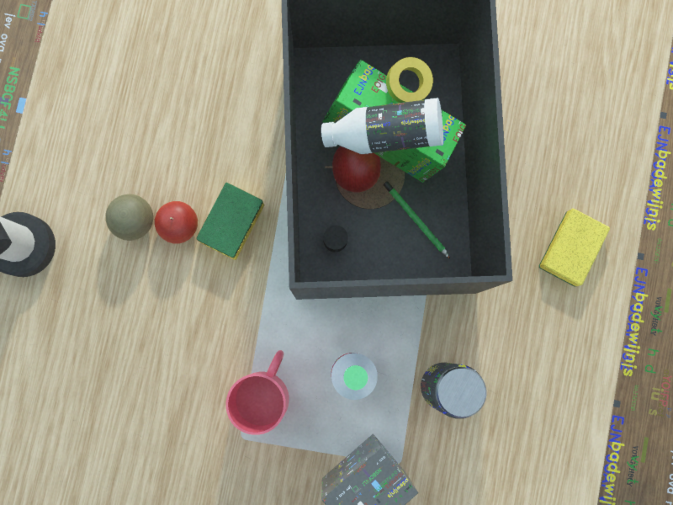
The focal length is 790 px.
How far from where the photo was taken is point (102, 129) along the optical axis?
115.7 centimetres

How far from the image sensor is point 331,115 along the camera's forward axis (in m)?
1.042

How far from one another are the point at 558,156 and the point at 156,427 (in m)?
0.699

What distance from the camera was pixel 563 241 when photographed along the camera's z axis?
3.666 ft

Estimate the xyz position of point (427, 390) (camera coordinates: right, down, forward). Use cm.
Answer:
(12.0, 18.1, 103.6)

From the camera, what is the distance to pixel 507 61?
1.178 meters

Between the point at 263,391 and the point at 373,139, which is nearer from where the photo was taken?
the point at 373,139

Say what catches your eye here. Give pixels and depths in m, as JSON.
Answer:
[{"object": "box", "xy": [368, 478], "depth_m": 0.950}, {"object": "sponge", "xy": [574, 247], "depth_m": 1.116}]

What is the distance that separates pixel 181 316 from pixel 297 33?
17.14 inches

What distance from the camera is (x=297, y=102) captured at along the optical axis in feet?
3.814

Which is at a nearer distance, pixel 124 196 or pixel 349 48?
pixel 124 196

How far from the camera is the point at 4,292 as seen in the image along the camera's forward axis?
112.7cm

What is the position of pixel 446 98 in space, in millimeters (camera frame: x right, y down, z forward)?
(162, -228, 1166)

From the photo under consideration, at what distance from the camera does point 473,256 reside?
3.670ft

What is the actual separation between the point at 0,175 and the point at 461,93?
4.355 ft

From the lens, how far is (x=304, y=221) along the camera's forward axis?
114.2 centimetres

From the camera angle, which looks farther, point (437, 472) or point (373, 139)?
point (437, 472)

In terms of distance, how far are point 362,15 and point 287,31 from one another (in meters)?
0.159
